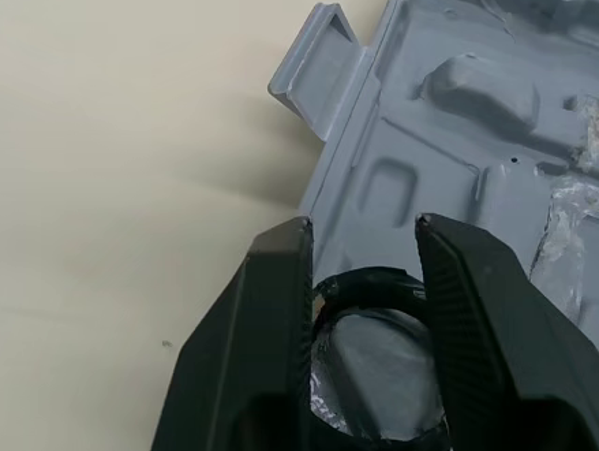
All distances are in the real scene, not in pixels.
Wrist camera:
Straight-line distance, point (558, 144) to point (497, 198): 1.5 in.
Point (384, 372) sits 4.8 in from the camera.
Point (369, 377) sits 4.7 in from the camera.
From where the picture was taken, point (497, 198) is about 5.5 in away.
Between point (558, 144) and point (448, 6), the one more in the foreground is point (558, 144).
